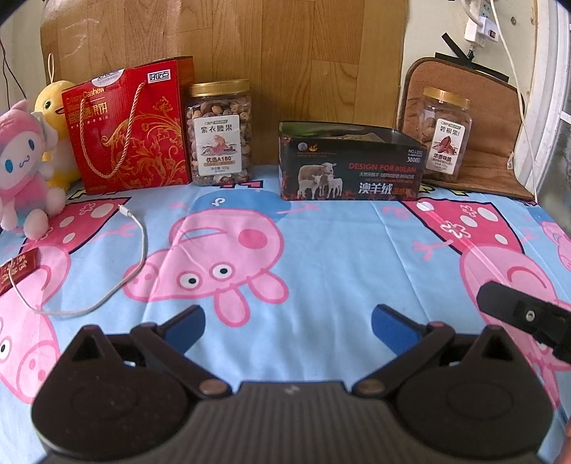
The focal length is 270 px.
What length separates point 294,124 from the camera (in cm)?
37.2

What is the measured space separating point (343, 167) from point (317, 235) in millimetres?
97

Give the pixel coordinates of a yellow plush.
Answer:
(54,104)

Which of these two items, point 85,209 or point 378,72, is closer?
point 85,209

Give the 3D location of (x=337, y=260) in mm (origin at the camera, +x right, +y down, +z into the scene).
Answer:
(42, 13, 242)

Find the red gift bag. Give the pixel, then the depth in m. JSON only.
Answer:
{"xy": [130, 125], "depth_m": 0.268}

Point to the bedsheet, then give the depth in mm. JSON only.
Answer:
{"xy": [321, 250], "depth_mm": 253}

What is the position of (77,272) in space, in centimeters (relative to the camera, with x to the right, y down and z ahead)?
(-22.2, 2.8, 20.9)

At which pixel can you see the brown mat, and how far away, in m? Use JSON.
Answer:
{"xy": [500, 118], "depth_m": 0.412}

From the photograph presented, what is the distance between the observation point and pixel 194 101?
0.294 m

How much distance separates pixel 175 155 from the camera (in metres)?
0.336

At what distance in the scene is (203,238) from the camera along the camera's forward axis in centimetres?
26.2

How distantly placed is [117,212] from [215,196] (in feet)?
0.449

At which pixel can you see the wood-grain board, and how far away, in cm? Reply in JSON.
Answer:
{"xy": [286, 54], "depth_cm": 36.0}

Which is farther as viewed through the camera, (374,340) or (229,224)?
(229,224)

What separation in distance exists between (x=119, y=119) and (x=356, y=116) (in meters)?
0.400

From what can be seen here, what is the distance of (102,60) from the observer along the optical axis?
305 mm

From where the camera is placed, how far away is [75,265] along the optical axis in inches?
8.53

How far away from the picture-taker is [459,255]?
251mm

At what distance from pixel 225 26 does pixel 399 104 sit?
1.133 feet

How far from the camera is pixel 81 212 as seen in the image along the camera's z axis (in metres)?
0.299

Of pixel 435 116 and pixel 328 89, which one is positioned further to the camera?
pixel 328 89
